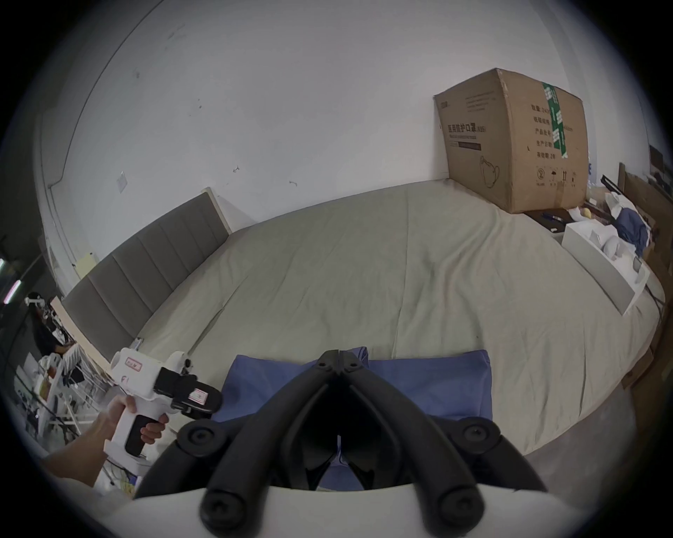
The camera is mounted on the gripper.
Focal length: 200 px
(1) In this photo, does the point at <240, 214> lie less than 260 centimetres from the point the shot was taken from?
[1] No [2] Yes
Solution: 2
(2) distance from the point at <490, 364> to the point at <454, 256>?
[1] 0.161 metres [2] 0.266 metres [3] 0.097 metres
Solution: 2
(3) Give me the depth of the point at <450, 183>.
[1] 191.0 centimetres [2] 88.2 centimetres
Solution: 2
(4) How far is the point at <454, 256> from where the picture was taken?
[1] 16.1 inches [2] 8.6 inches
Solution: 1
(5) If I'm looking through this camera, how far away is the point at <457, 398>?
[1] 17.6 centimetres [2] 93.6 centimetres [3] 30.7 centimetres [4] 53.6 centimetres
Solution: 1
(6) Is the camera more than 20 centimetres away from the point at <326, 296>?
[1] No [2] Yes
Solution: 2
